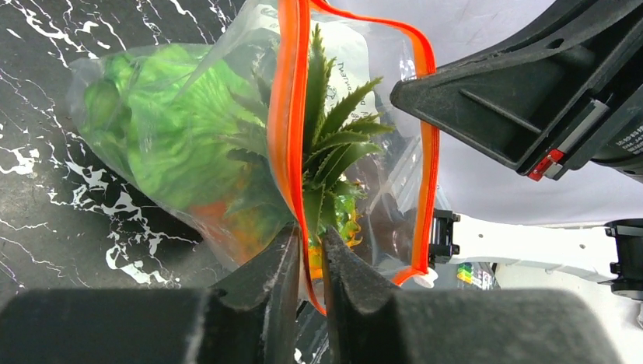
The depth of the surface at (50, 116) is 30 cm.
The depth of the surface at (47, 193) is 29 cm.
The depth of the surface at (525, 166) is 19 cm.
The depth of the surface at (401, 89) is 19 cm.
